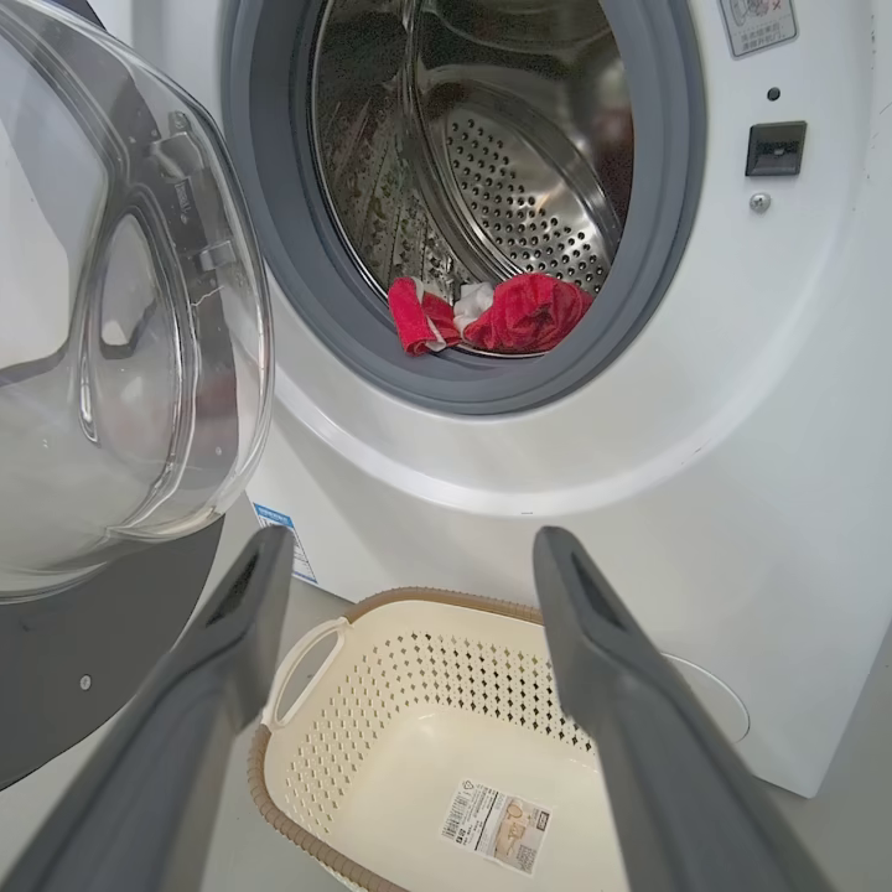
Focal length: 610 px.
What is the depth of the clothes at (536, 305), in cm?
47.4
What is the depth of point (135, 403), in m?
0.293
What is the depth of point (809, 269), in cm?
27.3
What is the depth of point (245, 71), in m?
0.403
